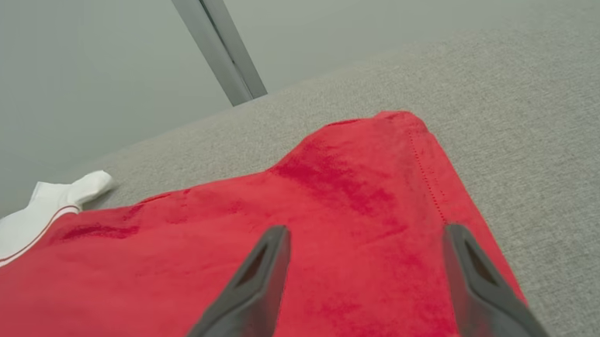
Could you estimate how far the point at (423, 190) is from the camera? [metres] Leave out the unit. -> 0.20
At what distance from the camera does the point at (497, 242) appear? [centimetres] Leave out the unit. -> 16
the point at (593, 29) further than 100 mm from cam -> Yes.
